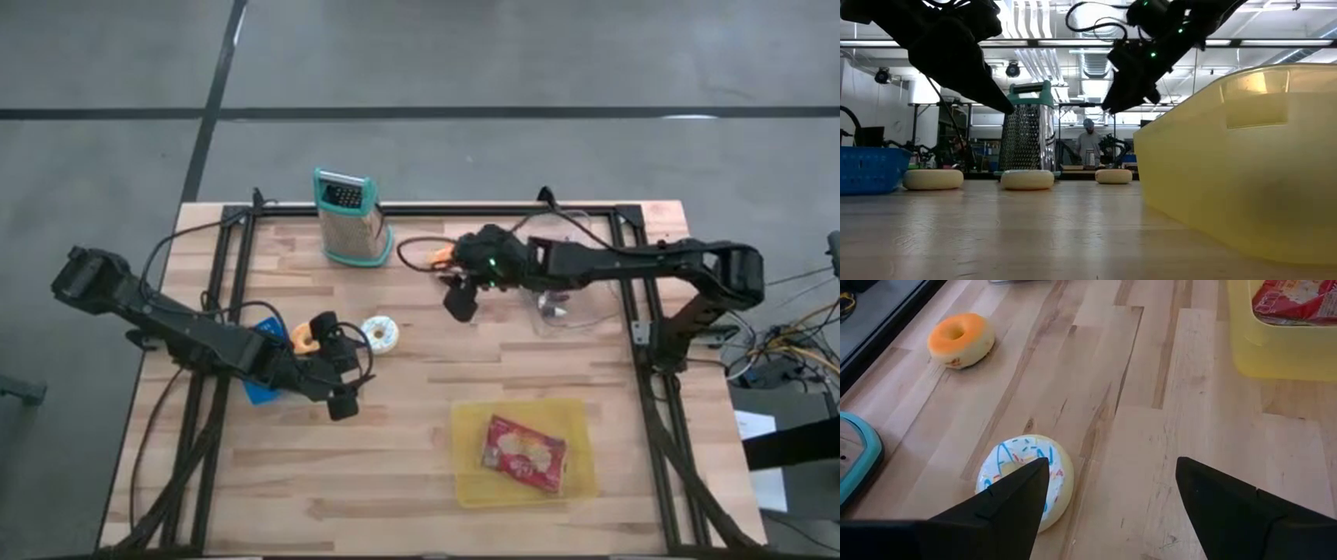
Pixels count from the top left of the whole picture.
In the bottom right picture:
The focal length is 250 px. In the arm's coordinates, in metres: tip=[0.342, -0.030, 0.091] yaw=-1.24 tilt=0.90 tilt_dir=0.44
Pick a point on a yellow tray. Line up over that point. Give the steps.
Yellow tray: at (1283, 354)
Going straight down, the gripper lands at: (1122, 515)
Gap right in the picture ≈ 0.145 m
Gap up in the picture ≈ 0.117 m
Picture right, in the arm's axes = (cos(yaw), sin(yaw)) = (cos(-1.24), sin(-1.24)) = (0.325, -0.946)
Picture up, in the arm's axes = (-sin(yaw), cos(yaw)) = (0.946, 0.325)
Move = gap right * picture right + gap up * picture up = 0.145 * (0.325, -0.946) + 0.117 * (0.946, 0.325) = (0.158, -0.099) m
Goal = tip + move = (0.342, -0.030) + (0.158, -0.099) = (0.500, -0.129) m
Length of the move = sqrt(0.158^2 + (-0.099)^2) = 0.186 m
Lined up before moving (within 0.02 m)? 0.186 >= 0.02, so no
